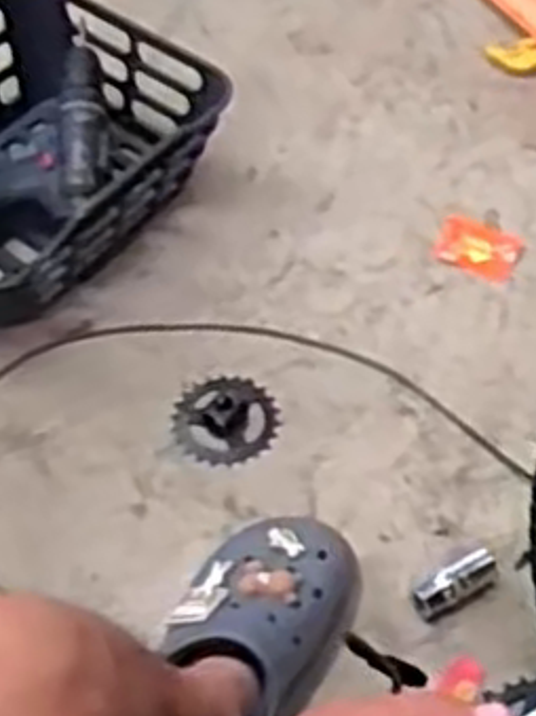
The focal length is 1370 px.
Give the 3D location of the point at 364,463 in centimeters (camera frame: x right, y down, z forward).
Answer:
(7.9, 8.6, 111.8)

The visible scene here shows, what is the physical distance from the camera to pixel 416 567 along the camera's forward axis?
1.056 meters

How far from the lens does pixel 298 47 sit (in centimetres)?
144.5

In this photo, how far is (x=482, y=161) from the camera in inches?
52.06

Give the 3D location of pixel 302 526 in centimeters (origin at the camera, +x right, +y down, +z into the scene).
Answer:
(2.6, 12.5, 102.7)

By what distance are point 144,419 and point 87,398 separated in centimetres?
5.7

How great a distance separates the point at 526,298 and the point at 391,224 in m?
0.142

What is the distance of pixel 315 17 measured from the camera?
4.813 feet

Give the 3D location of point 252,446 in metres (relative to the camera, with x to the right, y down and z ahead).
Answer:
(-0.012, 0.072, 1.128)

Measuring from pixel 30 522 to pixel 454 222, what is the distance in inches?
18.55

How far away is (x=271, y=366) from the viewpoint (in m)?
1.179

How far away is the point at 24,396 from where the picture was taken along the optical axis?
1166 mm

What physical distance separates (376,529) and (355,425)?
100mm

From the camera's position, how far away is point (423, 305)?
1.215m

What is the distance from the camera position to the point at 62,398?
1163mm

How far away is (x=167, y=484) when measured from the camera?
1099mm
